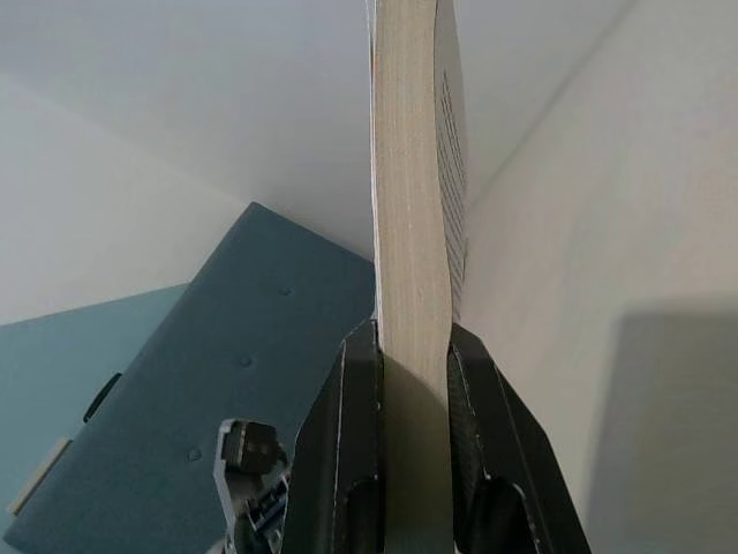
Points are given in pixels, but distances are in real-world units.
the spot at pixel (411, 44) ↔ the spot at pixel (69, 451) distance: 101.7 centimeters.
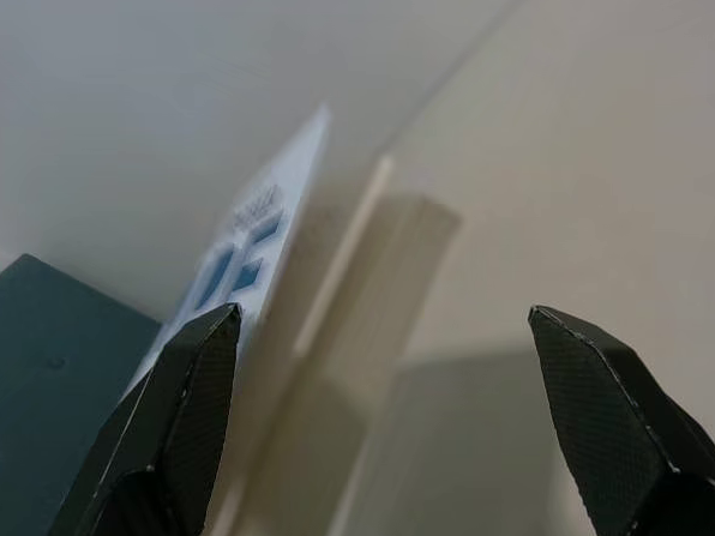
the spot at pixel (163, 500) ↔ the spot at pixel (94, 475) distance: 1.0 centimeters.
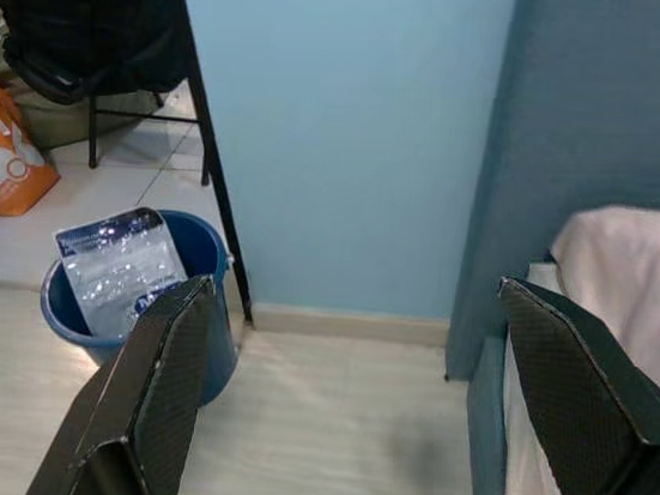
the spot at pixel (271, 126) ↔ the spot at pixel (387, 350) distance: 49.7 centimeters.
